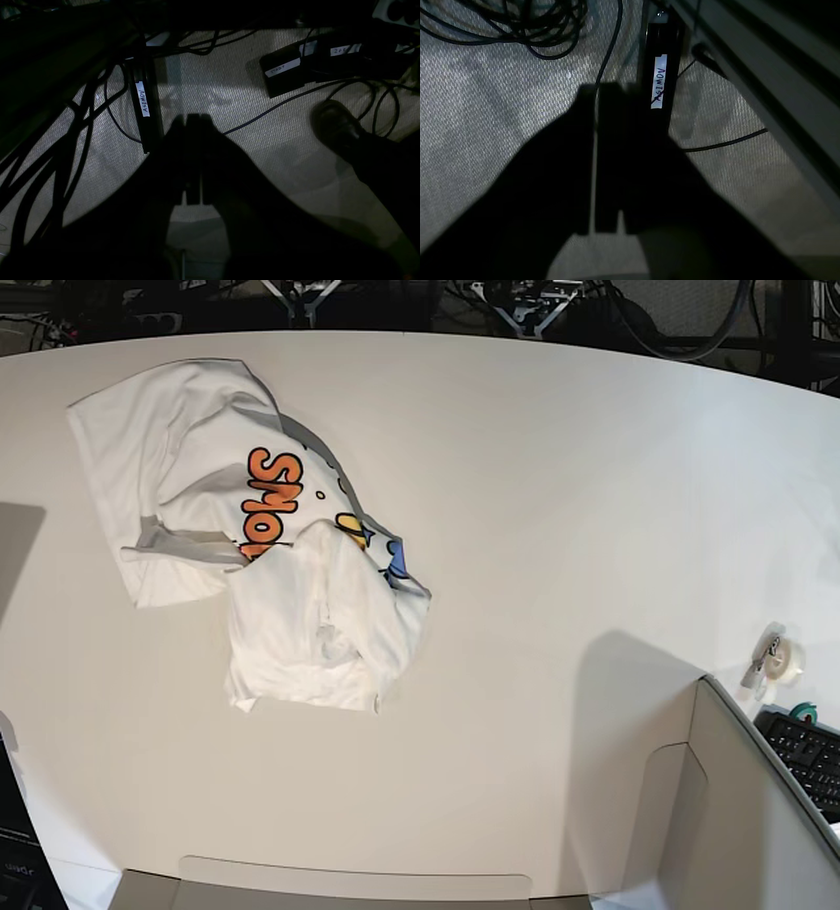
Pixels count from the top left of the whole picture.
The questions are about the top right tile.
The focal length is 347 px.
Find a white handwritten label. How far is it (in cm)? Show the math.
Location: (658, 80)
Edges: (656, 108), (662, 55)
Size in pixels = sqrt((662 - 656)^2 + (108 - 55)^2) = 53 px
Physical size: about 9.8 cm
Distance = focal length * physical size / size in pixels = 347 * 9.8 / 53 = 64.2 cm
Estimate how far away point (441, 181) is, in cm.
75.9
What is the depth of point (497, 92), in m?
0.64
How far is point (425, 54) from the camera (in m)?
0.59
